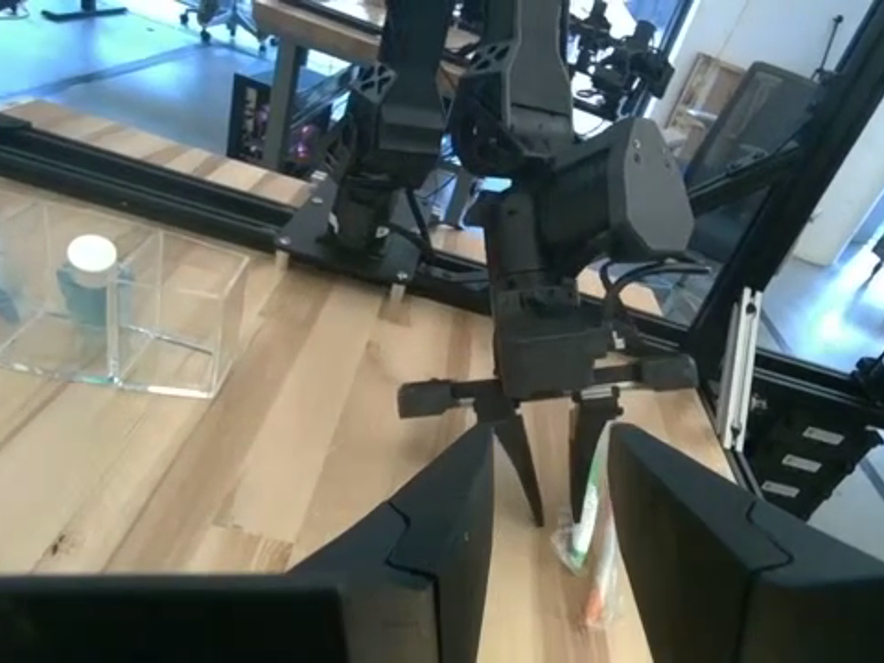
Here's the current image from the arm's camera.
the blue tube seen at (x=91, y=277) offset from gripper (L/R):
left: 23.5 centimeters
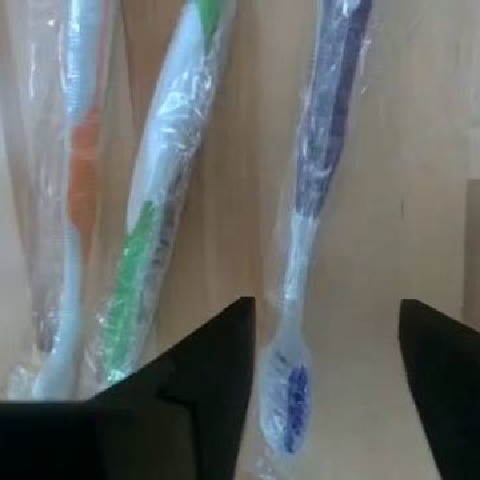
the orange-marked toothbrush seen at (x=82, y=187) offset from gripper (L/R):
left: 7.0 centimeters
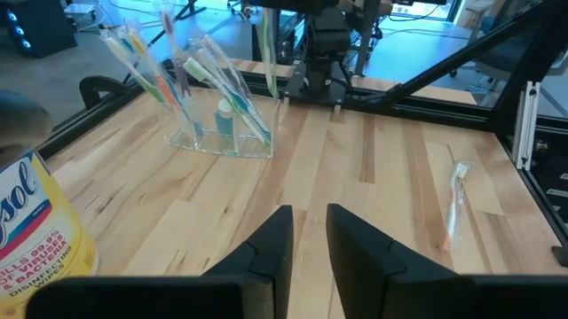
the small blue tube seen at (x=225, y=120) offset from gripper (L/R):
left: 10.2 centimeters
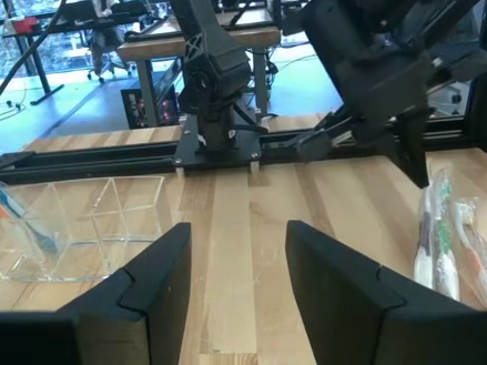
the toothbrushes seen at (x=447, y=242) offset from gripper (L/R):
right: 21.4 centimeters
